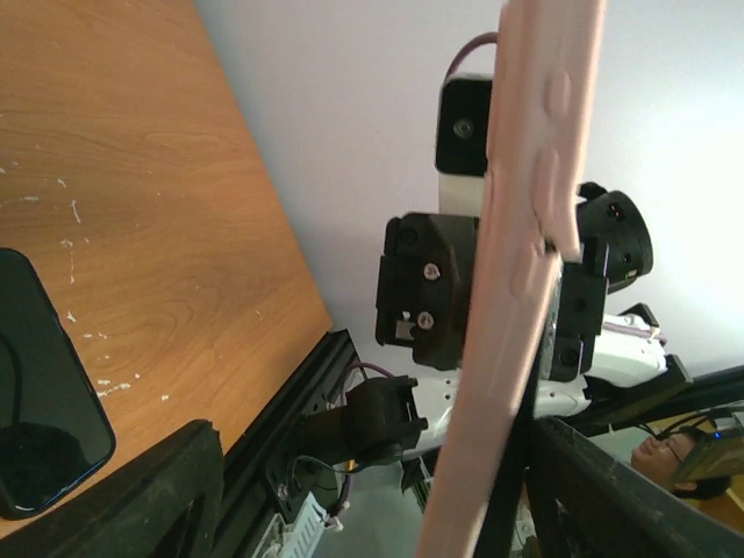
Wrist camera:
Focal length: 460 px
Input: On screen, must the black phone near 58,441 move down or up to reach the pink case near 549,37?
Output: up
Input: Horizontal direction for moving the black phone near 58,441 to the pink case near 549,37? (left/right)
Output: right
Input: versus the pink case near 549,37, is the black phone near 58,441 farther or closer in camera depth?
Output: farther
